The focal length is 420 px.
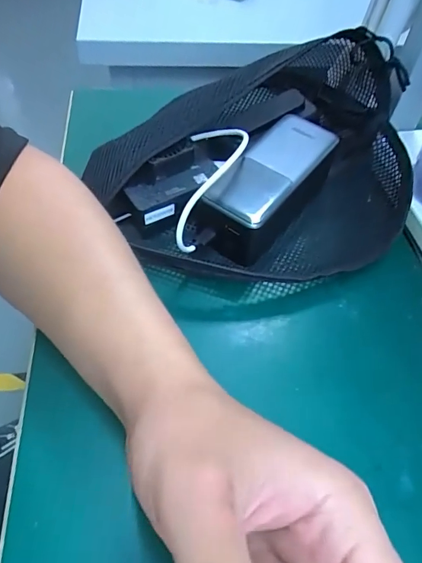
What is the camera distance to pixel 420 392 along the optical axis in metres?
0.282

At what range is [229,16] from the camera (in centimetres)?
68.8

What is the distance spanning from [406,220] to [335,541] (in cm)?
25.8

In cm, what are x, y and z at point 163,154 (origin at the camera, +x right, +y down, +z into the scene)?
(-3.6, -9.7, 32.1)

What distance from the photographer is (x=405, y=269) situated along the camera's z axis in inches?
12.80

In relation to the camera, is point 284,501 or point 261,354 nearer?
point 284,501

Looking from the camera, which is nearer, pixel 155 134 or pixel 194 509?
pixel 194 509

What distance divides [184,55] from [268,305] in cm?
37.3

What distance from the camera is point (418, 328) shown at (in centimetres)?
30.7

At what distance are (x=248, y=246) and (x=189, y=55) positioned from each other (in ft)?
1.075

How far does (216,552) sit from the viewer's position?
0.375ft

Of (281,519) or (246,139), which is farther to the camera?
(246,139)

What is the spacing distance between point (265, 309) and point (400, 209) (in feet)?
0.455

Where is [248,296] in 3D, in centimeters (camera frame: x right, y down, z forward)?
(2.8, 1.1, 31.5)

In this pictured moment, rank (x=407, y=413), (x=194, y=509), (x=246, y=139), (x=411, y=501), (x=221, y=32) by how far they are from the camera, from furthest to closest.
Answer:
(x=221, y=32) → (x=246, y=139) → (x=407, y=413) → (x=411, y=501) → (x=194, y=509)

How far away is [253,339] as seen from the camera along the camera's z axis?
0.973 feet

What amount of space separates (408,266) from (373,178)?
0.091m

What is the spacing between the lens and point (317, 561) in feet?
0.450

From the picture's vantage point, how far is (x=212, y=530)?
0.387 ft

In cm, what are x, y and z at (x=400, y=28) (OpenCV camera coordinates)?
(16.0, -21.4, 35.3)

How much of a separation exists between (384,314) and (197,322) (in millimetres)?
139

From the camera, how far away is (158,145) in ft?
1.071

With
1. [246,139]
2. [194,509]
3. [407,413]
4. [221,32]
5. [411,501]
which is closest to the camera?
[194,509]
